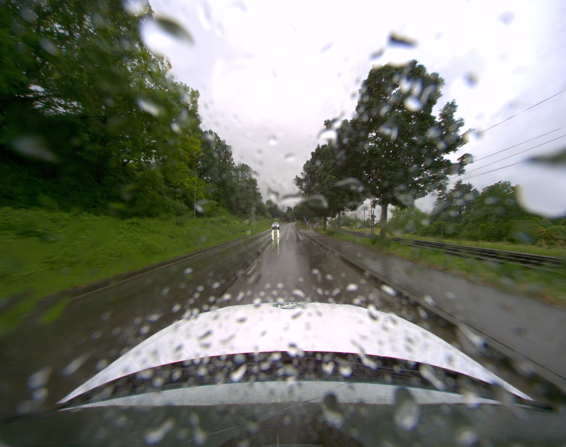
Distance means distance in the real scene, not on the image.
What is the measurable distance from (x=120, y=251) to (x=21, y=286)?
3.17 metres

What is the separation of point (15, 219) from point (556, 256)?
24755mm

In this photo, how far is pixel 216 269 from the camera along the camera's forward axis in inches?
290

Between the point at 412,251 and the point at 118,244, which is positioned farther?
the point at 118,244

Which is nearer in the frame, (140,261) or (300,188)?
(140,261)

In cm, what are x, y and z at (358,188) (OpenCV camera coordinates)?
(448, -212, 1330)

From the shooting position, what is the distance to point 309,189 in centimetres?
3158

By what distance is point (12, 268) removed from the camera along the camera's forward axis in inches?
190

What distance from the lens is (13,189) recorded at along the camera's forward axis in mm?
9635

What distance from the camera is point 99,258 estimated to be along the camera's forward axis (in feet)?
22.2

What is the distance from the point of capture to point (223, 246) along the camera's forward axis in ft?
49.6

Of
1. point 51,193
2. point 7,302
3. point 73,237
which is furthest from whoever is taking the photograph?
point 51,193

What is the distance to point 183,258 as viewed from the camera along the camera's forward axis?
31.2 ft

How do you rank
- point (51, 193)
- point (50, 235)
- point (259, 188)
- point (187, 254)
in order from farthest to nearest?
point (259, 188) → point (51, 193) → point (187, 254) → point (50, 235)

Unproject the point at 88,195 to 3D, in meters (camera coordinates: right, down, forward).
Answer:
(-12.25, -1.62, 13.05)

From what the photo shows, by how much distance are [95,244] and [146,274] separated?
2.56 meters

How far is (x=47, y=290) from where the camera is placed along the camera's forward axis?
4.42 meters

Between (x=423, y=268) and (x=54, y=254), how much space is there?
10635mm

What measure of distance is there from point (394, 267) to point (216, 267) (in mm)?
5895

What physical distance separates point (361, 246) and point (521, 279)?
7.73 meters

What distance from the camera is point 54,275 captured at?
17.6ft

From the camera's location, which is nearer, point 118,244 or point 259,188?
point 118,244

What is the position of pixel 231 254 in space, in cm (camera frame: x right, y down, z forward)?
(-282, 164, 1075)
